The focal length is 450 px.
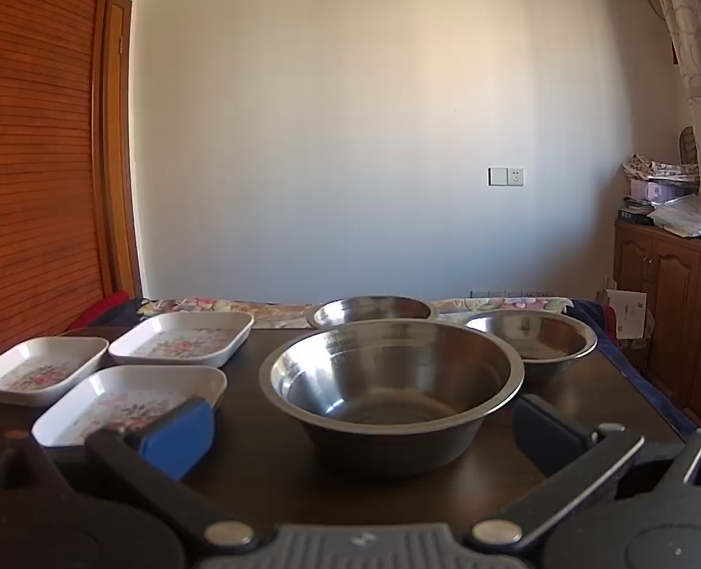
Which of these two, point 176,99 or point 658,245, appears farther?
point 176,99

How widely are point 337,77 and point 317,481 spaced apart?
201.6cm

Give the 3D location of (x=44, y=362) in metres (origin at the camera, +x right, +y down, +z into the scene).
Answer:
(-0.344, 0.085, 0.422)

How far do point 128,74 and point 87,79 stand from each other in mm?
1175

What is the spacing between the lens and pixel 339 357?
336 millimetres

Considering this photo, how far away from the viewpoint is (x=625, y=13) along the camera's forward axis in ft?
5.433

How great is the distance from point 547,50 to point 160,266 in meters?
2.220

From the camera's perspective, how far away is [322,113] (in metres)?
2.002

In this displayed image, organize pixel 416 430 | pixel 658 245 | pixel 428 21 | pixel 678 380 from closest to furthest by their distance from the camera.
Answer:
1. pixel 416 430
2. pixel 678 380
3. pixel 658 245
4. pixel 428 21

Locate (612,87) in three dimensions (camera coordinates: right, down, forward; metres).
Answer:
(1.245, -0.957, 1.769)

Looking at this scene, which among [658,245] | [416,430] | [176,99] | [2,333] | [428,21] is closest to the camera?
[416,430]

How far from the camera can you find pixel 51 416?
0.287 meters

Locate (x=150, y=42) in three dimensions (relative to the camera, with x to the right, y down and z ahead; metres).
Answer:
(-1.077, -1.292, 2.016)

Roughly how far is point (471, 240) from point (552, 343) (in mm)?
1717

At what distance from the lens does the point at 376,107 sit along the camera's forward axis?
1.966 meters

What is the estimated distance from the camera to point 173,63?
79.83 inches

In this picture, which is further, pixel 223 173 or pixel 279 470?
pixel 223 173

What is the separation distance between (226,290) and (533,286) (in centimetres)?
151.1

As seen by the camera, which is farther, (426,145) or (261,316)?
(426,145)

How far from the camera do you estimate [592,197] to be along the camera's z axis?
1.906 m

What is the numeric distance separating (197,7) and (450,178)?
158.1 cm

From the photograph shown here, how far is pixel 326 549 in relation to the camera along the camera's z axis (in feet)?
0.173

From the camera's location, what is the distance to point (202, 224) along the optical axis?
86.23 inches
